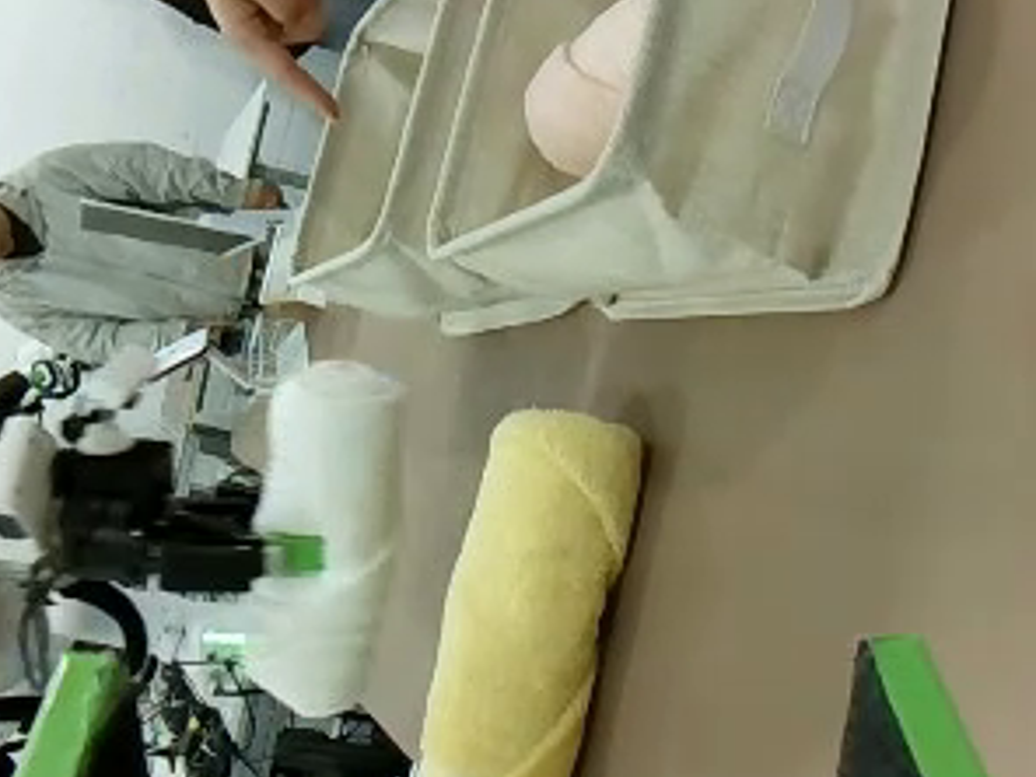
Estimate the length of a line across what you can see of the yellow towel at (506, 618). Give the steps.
Real span ≈ 7.7 cm
Endpoints: (445, 604), (591, 639)
Span in the image = √((591 - 445)² + (639 - 604)²) = 150 px
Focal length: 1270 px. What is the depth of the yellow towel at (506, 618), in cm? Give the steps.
Depth = focal length · real span / span in the image = 1270 · 7.7 / 150 = 65.2 cm
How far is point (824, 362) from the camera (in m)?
0.519
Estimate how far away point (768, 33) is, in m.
0.461
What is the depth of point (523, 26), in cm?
72.2
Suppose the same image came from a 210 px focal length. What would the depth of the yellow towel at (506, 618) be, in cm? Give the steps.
Depth = focal length · real span / span in the image = 210 · 7.7 / 150 = 10.8 cm
